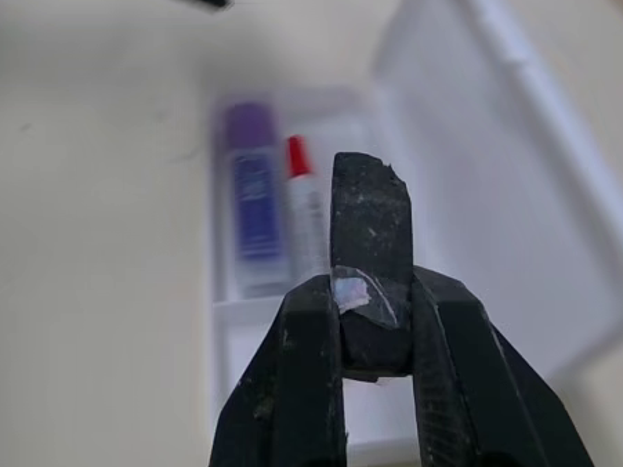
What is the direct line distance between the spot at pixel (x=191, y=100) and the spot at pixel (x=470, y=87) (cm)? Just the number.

17.4

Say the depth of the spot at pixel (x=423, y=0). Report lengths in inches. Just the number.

9.9

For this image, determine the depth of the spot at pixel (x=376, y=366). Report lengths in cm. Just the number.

8.3

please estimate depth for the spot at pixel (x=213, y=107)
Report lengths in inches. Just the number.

12.4

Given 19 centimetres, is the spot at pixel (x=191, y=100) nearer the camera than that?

no

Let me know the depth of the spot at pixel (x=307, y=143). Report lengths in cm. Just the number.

29.9

